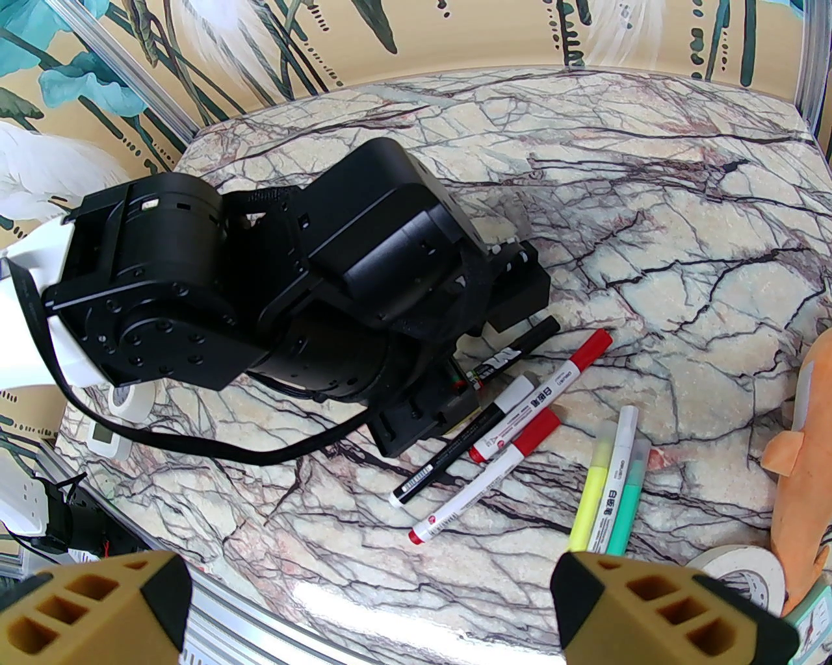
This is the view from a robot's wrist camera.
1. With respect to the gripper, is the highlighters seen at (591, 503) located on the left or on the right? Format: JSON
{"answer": "right"}
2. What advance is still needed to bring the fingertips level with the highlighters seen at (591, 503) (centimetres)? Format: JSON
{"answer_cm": 12.4}
